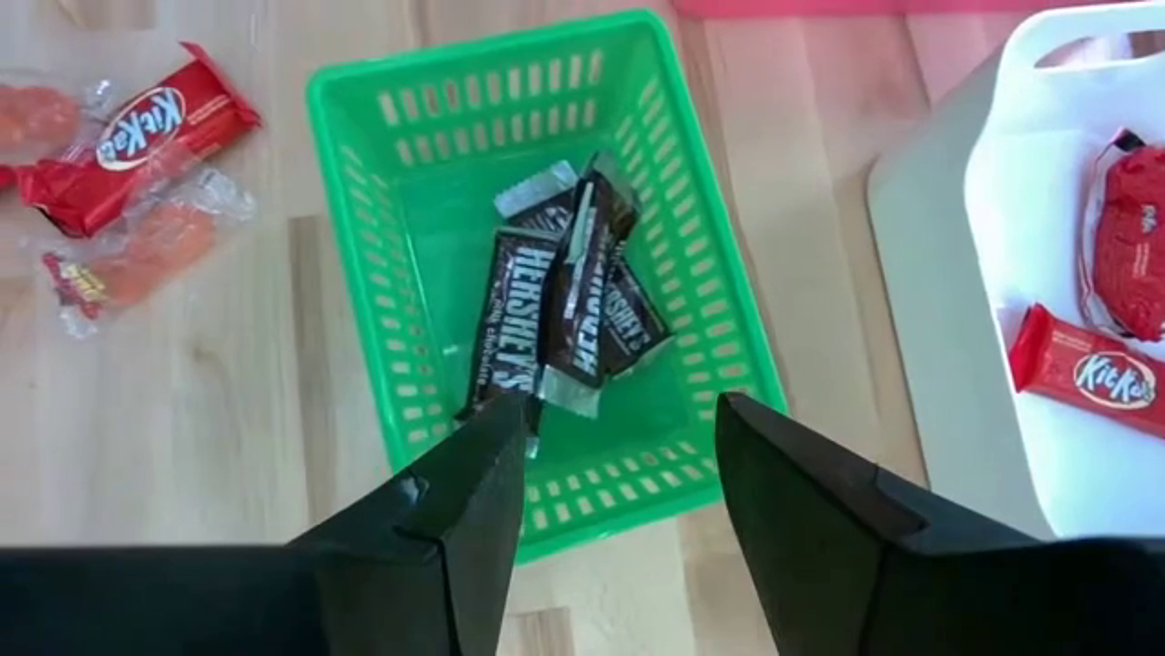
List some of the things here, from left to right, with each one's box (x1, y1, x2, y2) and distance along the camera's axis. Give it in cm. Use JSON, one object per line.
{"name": "red KitKat wrapper", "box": [16, 44, 260, 237], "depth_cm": 21.1}
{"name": "orange wrapped candy", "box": [42, 168, 255, 337], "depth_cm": 19.8}
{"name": "green plastic basket", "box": [309, 11, 785, 563], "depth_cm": 21.3}
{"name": "Hershey's chocolate bar", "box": [459, 228, 557, 419], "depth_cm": 21.1}
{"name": "Hershey's chocolate bar", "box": [495, 160, 579, 233], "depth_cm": 22.3}
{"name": "Hershey's chocolate bar", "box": [539, 153, 637, 417], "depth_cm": 20.1}
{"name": "Hershey's chocolate bar", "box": [601, 257, 672, 375], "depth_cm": 21.6}
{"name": "white plastic bin", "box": [868, 2, 1165, 538], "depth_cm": 18.9}
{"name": "red KitKat wrapper", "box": [1008, 304, 1165, 437], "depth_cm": 23.3}

